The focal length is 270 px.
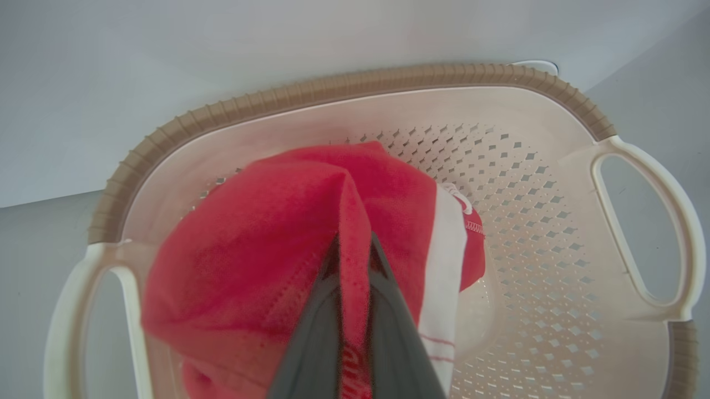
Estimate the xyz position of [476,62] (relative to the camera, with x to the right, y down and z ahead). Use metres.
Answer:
(0.075, -0.091, 0.164)

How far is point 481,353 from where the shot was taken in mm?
236

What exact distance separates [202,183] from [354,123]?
4.43 inches

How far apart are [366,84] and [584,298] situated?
0.218m

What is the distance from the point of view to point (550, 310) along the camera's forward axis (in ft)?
0.693

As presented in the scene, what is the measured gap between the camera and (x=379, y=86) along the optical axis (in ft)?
0.559

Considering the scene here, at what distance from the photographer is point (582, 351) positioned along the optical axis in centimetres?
18.5

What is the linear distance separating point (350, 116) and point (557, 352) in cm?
23.5

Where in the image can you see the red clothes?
[310,221]

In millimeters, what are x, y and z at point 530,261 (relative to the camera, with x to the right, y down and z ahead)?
(151, 45, 229)

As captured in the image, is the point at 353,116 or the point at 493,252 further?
the point at 493,252

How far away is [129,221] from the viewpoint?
0.137 m

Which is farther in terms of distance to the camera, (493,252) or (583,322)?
(493,252)

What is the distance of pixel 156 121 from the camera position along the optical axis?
212 mm

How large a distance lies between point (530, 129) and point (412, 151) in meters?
0.089

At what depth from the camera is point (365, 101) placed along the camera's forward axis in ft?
0.578

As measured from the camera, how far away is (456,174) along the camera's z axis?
0.851 ft
